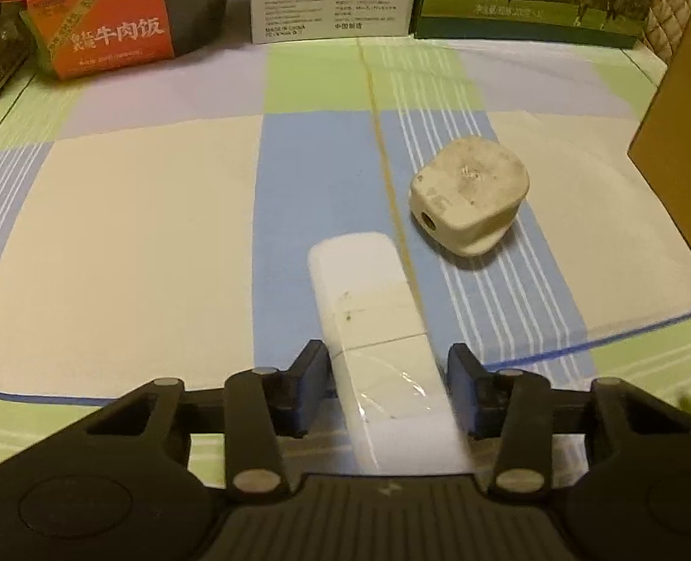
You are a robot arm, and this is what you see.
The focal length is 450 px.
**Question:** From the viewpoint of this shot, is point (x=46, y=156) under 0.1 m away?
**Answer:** No

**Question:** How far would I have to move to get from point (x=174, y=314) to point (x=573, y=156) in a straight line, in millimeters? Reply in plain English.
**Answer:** In the real scene, point (x=174, y=314) and point (x=573, y=156) are separated by 248 mm, point to point.

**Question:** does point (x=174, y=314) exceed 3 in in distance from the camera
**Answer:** Yes

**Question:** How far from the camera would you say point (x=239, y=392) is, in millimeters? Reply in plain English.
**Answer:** Relative to the camera, point (x=239, y=392) sits at a depth of 94 mm.

